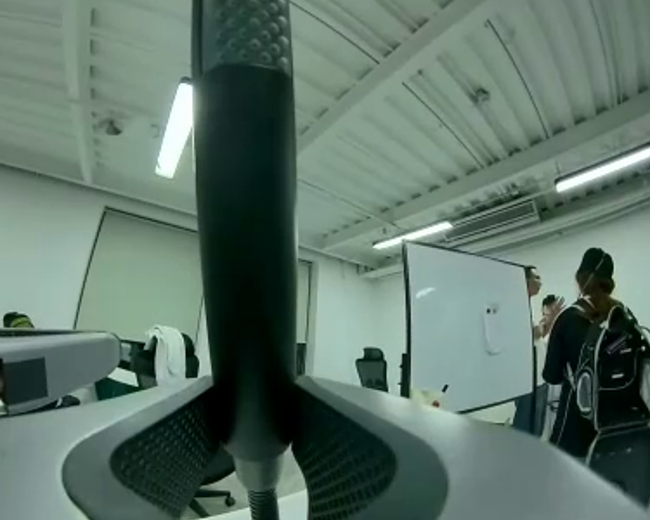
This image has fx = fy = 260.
| the whiteboard at (470, 328) camera range (centimeters) | 137 |
| nearer item, point (302, 151) vs point (472, 396) | point (472, 396) |
| farther target (point (323, 368), point (328, 44)) | point (323, 368) |
| point (472, 396) ↔ the whiteboard at (470, 328) distance (centimeters) | 35 |
